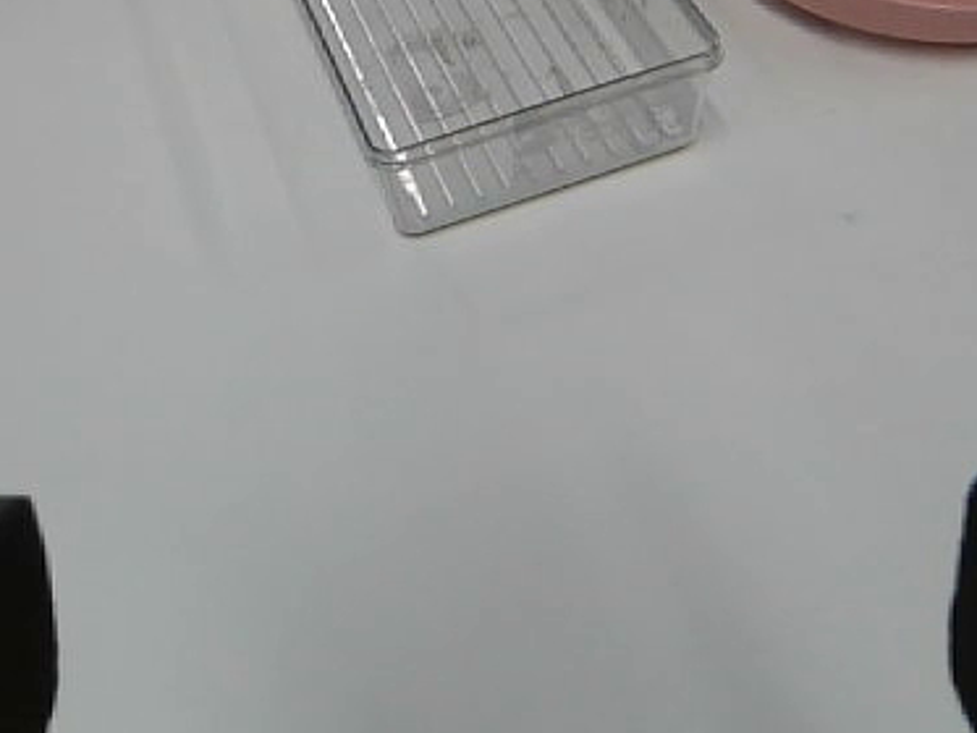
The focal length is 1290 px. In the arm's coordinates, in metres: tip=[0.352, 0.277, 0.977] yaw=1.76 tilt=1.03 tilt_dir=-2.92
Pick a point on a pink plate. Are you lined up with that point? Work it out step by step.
Pink plate: pixel (946, 19)
Where the gripper would land if lowered vertically: below the image
Gap right in the image: about 0.165 m
Gap up in the image: about 0.324 m
Image right, in the arm's axes = (cos(yaw), sin(yaw)) = (cos(1.76), sin(1.76)) = (-0.188, 0.982)
Image up, in the arm's axes = (-sin(yaw), cos(yaw)) = (-0.982, -0.188)
Move = gap right * image right + gap up * image up = 0.165 * (-0.188, 0.982) + 0.324 * (-0.982, -0.188) = (-0.349, 0.101) m
New position = tip + move = (0.352, 0.277) + (-0.349, 0.101) = (0.003, 0.378) m
Length of the move = sqrt((-0.349)^2 + 0.101^2) = 0.363 m
Lined up (within 0.02 m)? 0.363 >= 0.02, so no
